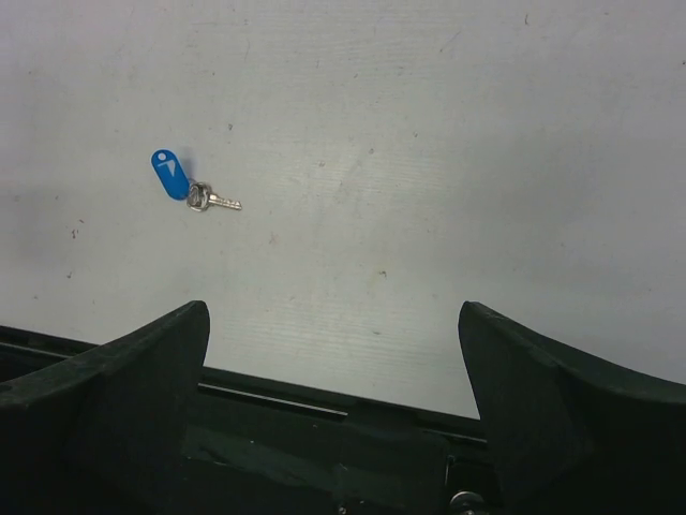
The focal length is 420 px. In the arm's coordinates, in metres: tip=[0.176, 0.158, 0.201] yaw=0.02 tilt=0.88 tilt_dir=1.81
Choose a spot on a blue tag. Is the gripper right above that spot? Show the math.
Blue tag: at (165, 163)
Going straight down, the gripper lands at: (400, 275)
Gap right in the image ≈ -0.201 m
Gap up in the image ≈ 0.097 m
Image right, in the arm's axes = (cos(yaw), sin(yaw)) = (cos(0.02), sin(0.02)) = (1.000, 0.020)
Image up, in the arm's axes = (-sin(yaw), cos(yaw)) = (-0.020, 1.000)
Move = gap right × image right + gap up × image up = -0.201 × (1.000, 0.020) + 0.097 × (-0.020, 1.000) = (-0.203, 0.093) m
New position = tip + move = (0.176, 0.158) + (-0.203, 0.093) = (-0.027, 0.251) m
Distance to move = √((-0.203)² + 0.093²) = 0.223 m
Lined up (within 0.02 m)? 0.223 ≥ 0.02, so no
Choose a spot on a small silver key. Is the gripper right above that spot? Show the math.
Small silver key: at (200, 197)
Going straight down, the gripper lands at: (400, 275)
Gap right in the image ≈ -0.182 m
Gap up in the image ≈ 0.069 m
Image right, in the arm's axes = (cos(yaw), sin(yaw)) = (cos(0.02), sin(0.02)) = (1.000, 0.020)
Image up, in the arm's axes = (-sin(yaw), cos(yaw)) = (-0.020, 1.000)
Move = gap right × image right + gap up × image up = -0.182 × (1.000, 0.020) + 0.069 × (-0.020, 1.000) = (-0.183, 0.065) m
New position = tip + move = (0.176, 0.158) + (-0.183, 0.065) = (-0.007, 0.223) m
Distance to move = √((-0.183)² + 0.065²) = 0.194 m
Lined up (within 0.02 m)? 0.194 ≥ 0.02, so no
